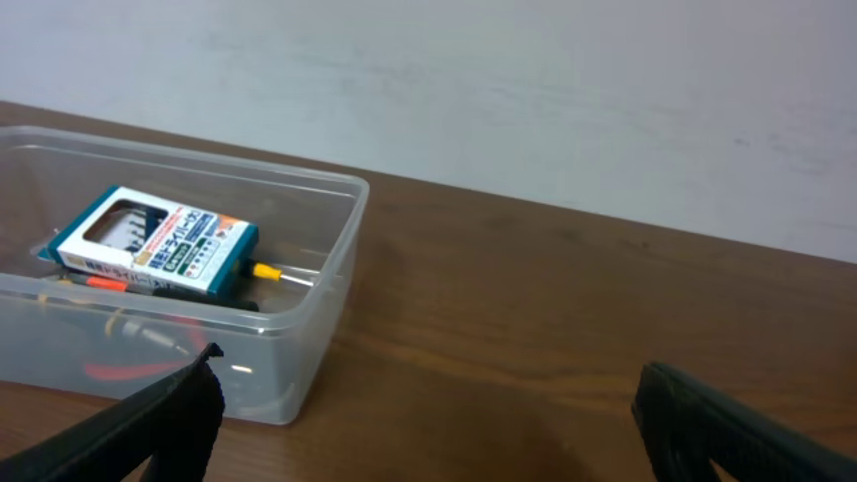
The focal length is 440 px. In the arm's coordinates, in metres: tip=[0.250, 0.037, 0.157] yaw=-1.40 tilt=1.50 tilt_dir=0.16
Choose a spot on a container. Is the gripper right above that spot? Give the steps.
Container: at (82, 332)
Where the gripper would land: below the picture
Error right in the picture ≈ -0.180 m
Error up in the picture ≈ 0.115 m
Picture right, in the arm's axes = (cos(yaw), sin(yaw)) = (cos(-1.40), sin(-1.40)) = (0.170, -0.985)
Picture up, in the arm's axes = (-sin(yaw), cos(yaw)) = (0.985, 0.170)
Move = error right × picture right + error up × picture up = -0.180 × (0.170, -0.985) + 0.115 × (0.985, 0.170) = (0.083, 0.197) m
New position = tip + move = (0.250, 0.037) + (0.083, 0.197) = (0.333, 0.234) m
Distance to move = √(0.083² + 0.197²) = 0.214 m
Lined up (within 0.02 m)? 0.214 ≥ 0.02, so no
